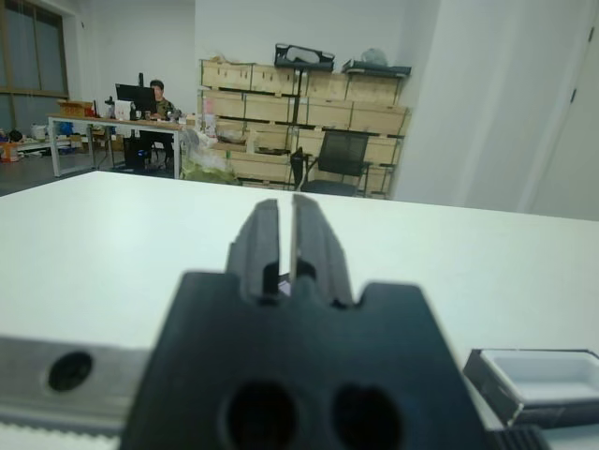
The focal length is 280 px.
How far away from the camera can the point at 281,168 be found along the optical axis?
112.94 inches

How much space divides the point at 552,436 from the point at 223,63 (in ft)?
10.838

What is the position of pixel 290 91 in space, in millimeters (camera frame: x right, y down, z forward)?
(57, -1417, 2892)

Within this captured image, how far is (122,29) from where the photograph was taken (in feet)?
12.538

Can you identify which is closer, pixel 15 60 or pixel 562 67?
pixel 562 67

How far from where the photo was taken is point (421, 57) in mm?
2363

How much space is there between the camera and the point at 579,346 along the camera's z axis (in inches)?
9.73

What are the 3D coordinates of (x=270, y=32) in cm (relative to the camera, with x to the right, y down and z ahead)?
(-15.9, -204.7, 290.0)

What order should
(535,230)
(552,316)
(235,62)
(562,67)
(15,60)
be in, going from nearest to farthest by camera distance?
(552,316)
(535,230)
(562,67)
(235,62)
(15,60)

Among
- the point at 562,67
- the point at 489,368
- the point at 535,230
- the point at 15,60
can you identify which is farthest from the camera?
the point at 15,60

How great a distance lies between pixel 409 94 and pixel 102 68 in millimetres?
4298

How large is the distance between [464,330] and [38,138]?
18.330 feet

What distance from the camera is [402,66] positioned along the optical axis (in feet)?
9.002

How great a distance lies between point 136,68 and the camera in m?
3.961

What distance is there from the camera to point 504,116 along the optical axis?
2.250 metres

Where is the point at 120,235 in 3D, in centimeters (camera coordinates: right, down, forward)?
(-22.9, 1.3, 38.4)

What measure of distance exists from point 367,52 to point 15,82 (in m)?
4.676

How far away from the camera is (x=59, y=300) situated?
0.819ft

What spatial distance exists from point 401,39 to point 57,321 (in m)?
3.603

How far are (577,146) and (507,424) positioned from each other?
2.799m

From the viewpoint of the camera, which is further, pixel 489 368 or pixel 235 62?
pixel 235 62

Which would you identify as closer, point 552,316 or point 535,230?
point 552,316

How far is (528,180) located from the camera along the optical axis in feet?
7.729
